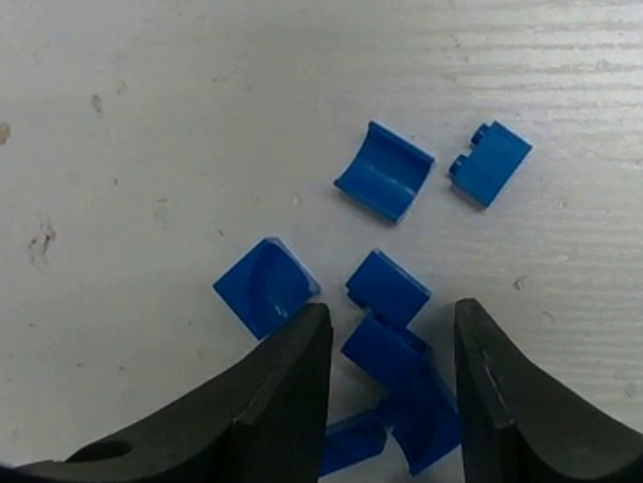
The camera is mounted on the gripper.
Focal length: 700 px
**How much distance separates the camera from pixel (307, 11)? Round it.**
The camera is 16cm from pixel (307, 11).

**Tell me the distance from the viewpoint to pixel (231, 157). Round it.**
Roughly 16cm from the viewpoint.

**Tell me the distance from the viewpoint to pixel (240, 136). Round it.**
16cm from the camera.

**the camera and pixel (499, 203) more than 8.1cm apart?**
yes

